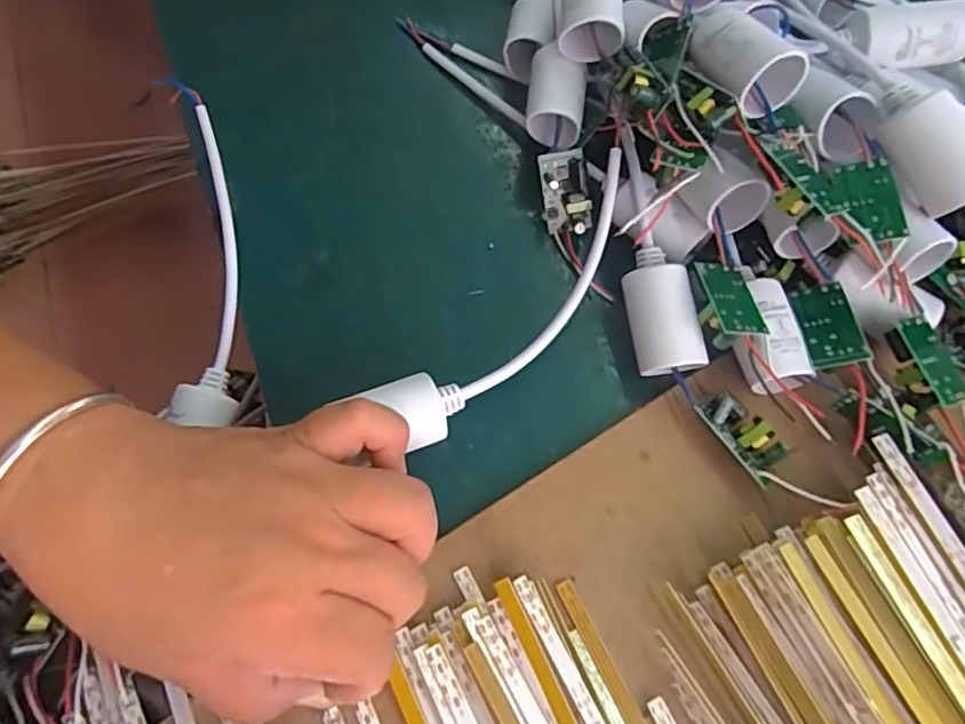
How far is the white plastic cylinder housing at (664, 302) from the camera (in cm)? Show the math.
Edge pixels: (647, 243), (675, 373)
Physical size: about 5.7 cm
Apparent size = sqrt((675 - 647)^2 + (373 - 243)^2) = 133 px
Focal length: about 650 px
Depth = focal length * physical size / apparent size = 650 * 5.7 / 133 = 27.9 cm
